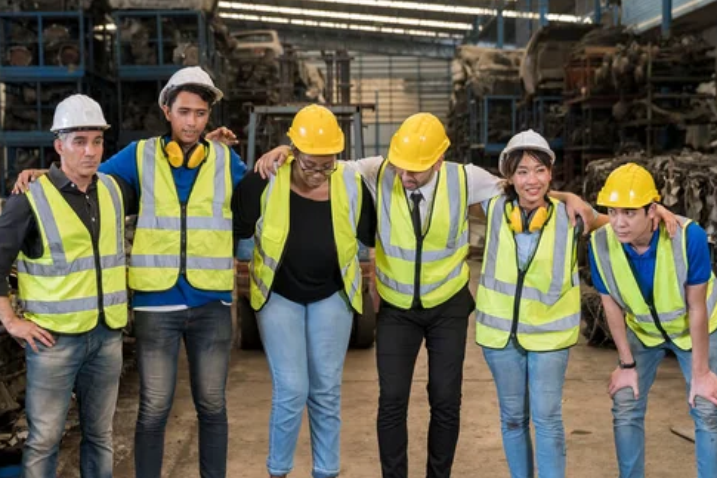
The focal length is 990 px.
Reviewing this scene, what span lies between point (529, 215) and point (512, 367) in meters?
0.66

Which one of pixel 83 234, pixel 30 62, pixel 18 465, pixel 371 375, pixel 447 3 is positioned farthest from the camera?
pixel 447 3

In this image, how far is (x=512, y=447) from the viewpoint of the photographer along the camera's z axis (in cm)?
431

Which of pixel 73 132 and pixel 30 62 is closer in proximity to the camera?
pixel 73 132

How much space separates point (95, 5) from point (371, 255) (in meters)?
6.74

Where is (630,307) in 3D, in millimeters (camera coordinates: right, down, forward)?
(1160, 290, 4231)

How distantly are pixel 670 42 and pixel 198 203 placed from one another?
1072 cm

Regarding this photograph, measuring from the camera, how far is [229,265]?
4251 mm

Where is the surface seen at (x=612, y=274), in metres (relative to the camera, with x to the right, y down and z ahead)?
(1.09, 0.15, 4.24)

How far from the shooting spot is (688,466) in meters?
5.46

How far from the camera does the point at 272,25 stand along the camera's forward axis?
130 feet

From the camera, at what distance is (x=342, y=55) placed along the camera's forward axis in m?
12.4

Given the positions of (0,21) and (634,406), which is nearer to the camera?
(634,406)

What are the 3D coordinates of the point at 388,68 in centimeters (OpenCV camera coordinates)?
(124, -713, 4175)

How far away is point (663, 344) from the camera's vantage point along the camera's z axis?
4.26 m

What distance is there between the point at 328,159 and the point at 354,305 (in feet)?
2.14

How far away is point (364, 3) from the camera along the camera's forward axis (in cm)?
3401

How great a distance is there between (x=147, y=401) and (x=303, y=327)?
73cm

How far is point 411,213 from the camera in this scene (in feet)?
13.9

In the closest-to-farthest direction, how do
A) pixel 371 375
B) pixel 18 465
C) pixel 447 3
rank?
1. pixel 18 465
2. pixel 371 375
3. pixel 447 3

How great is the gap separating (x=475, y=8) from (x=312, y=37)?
9.02 metres

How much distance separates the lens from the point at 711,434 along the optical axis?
4.14 meters

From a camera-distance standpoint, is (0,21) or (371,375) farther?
(0,21)
